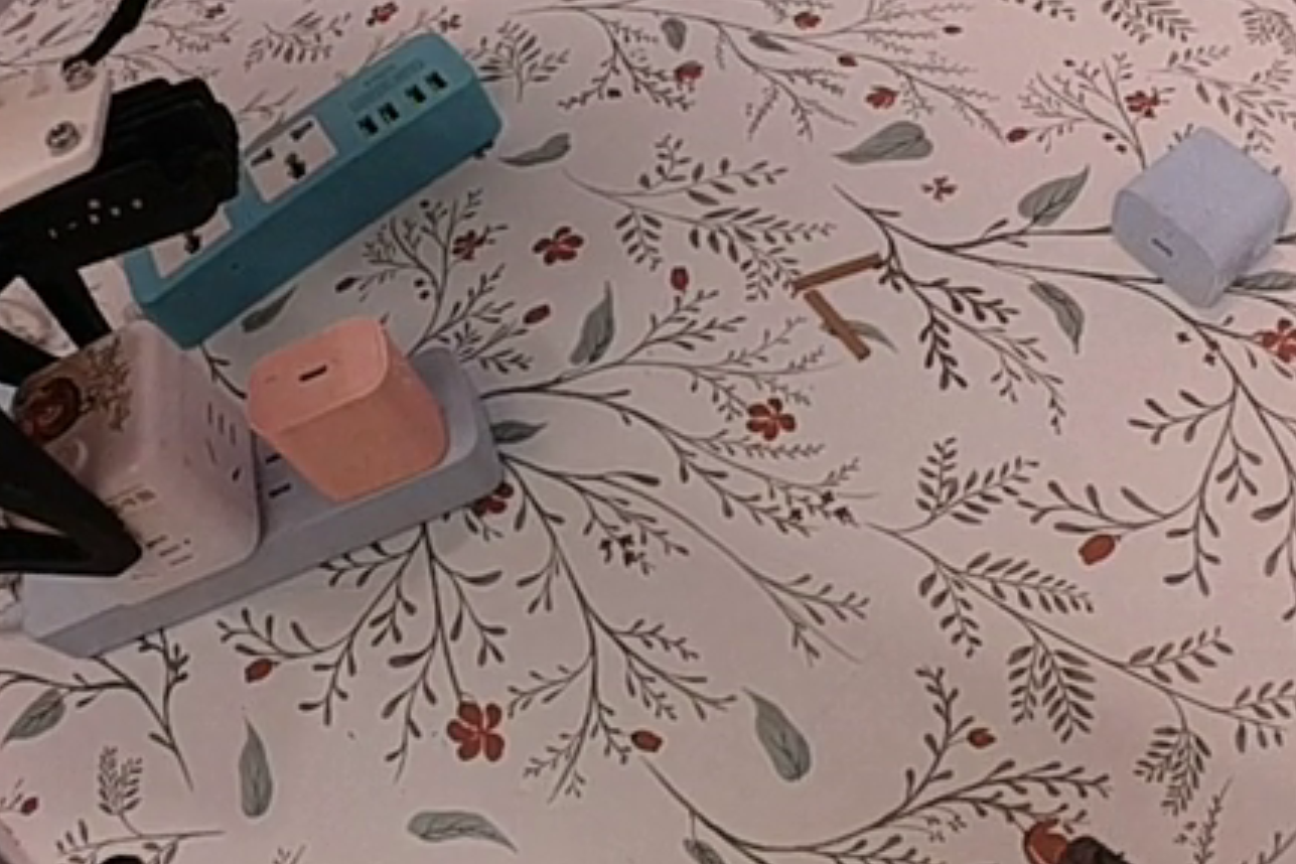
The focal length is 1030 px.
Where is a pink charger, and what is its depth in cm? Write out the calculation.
Position in the image: (336, 400)
Edge pixels: (275, 450), (418, 378)
Size in pixels = sqrt((418 - 275)^2 + (450 - 378)^2) = 160 px
Physical size ≈ 4.4 cm
Depth = focal length * physical size / size in pixels = 1030 * 4.4 / 160 = 28.3 cm
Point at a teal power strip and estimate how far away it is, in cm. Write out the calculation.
Position in the image: (412, 119)
Edge pixels: (137, 303), (474, 73)
Size in pixels = sqrt((474 - 137)^2 + (303 - 73)^2) = 408 px
Physical size ≈ 15.5 cm
Depth = focal length * physical size / size in pixels = 1030 * 15.5 / 408 = 39.1 cm
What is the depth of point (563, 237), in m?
0.361
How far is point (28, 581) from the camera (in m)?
0.307
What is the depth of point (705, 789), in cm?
24.9
